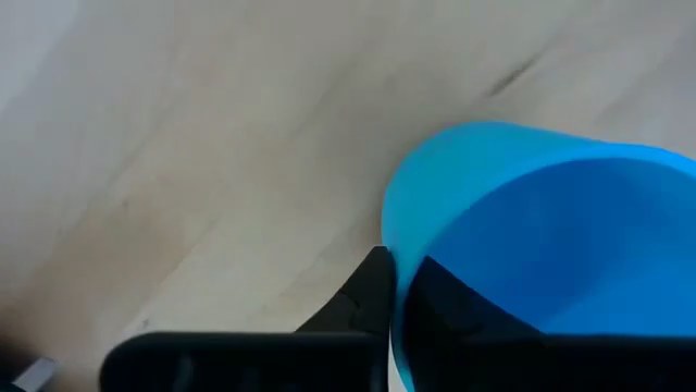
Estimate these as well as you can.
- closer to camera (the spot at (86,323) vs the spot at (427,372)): The spot at (427,372).
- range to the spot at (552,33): 15.5 cm.
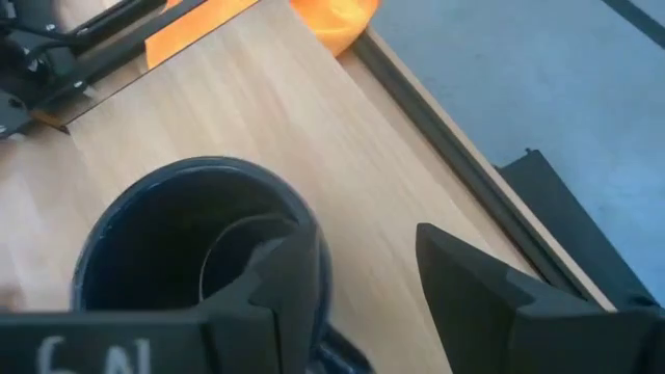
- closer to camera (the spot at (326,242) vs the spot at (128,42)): The spot at (326,242).
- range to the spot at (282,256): 8.0 cm.
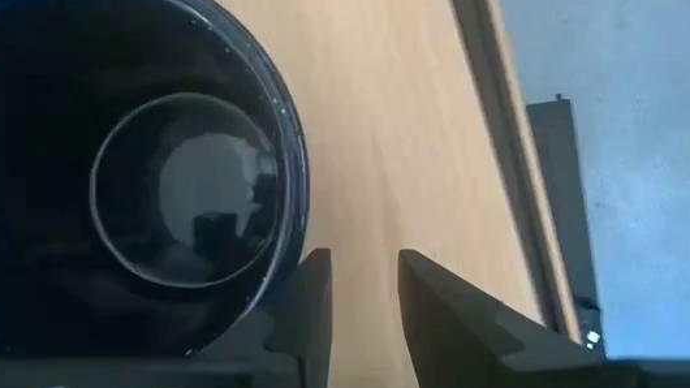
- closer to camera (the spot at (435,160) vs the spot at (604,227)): The spot at (435,160).
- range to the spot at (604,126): 130.9 cm.
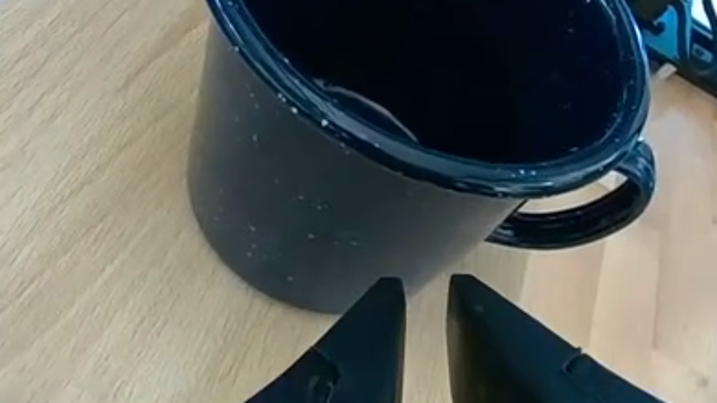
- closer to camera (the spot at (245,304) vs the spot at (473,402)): The spot at (473,402).
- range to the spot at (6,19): 19.4 cm.
